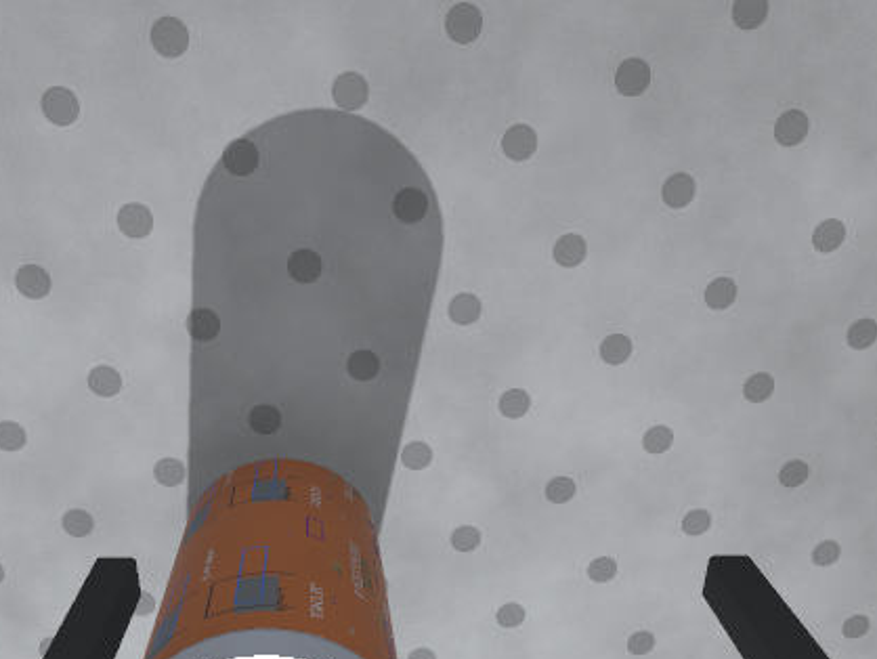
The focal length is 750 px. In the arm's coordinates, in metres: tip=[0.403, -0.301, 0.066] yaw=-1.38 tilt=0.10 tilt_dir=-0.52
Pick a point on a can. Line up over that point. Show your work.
Can: pixel (271, 626)
Spot straight below the gripper: (368, 361)
Error right in the image ≈ -0.031 m
Error up in the image ≈ -0.036 m
Image right, in the arm's axes = (cos(yaw), sin(yaw)) = (cos(-1.38), sin(-1.38)) = (0.190, -0.982)
Image up, in the arm's axes = (-sin(yaw), cos(yaw)) = (0.982, 0.190)
Move = error right × image right + error up × image up = -0.031 × (0.190, -0.982) + (-0.036) × (0.982, 0.190) = (-0.041, 0.024) m
New position = tip + move = (0.403, -0.301) + (-0.041, 0.024) = (0.362, -0.277) m
Length of the move = √((-0.041)² + 0.024²) = 0.048 m
Already lined up (within 0.02 m)? 0.048 ≥ 0.02, so no
